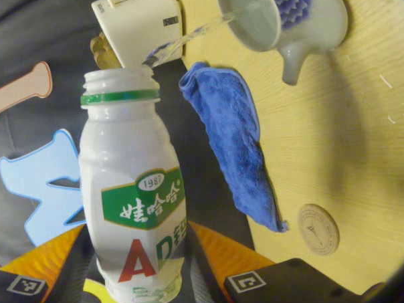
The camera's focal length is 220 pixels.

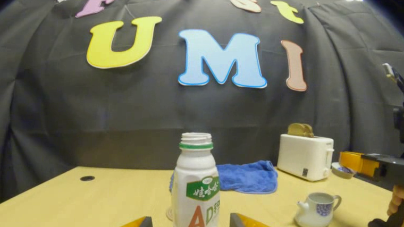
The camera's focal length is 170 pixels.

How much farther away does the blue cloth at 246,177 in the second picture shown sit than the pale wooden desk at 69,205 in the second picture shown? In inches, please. 9.1 inches.
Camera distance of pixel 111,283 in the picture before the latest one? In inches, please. 4.0 inches.
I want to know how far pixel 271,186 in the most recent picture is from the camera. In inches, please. 17.7 inches.
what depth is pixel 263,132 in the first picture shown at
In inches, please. 13.9 inches.
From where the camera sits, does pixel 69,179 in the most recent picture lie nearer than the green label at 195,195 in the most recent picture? No.
